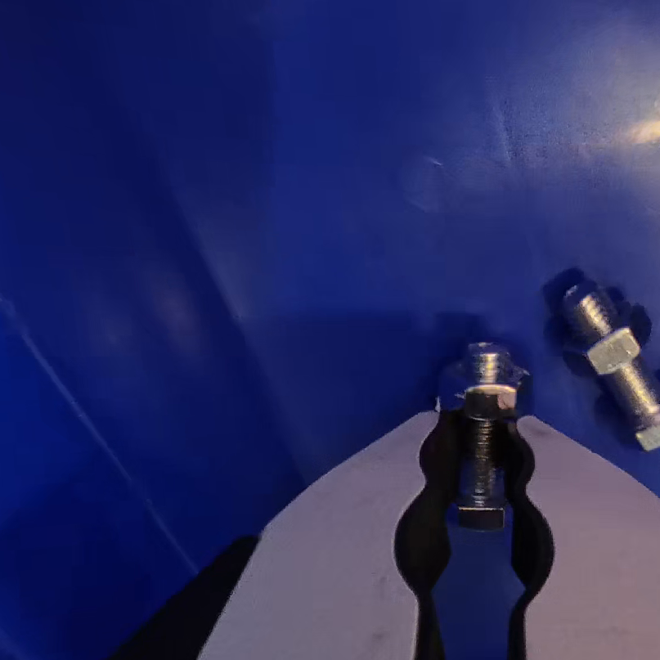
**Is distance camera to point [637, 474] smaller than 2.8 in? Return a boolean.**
false

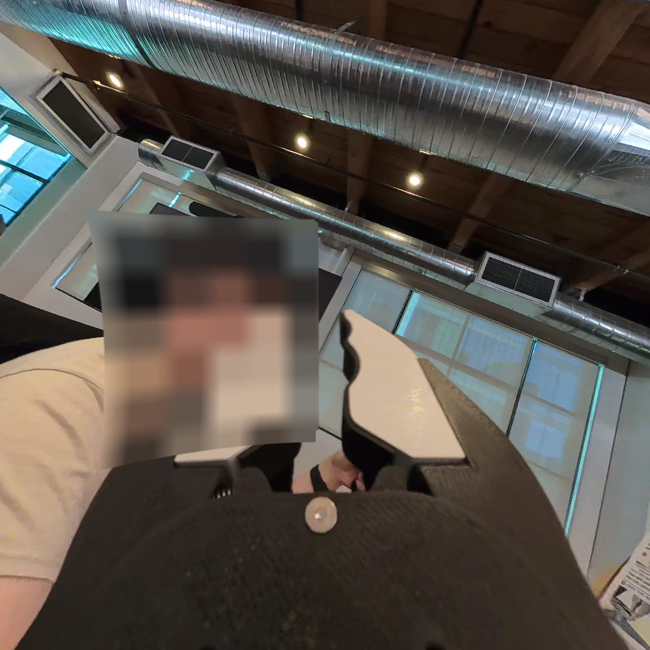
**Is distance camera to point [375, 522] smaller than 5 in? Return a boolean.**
true

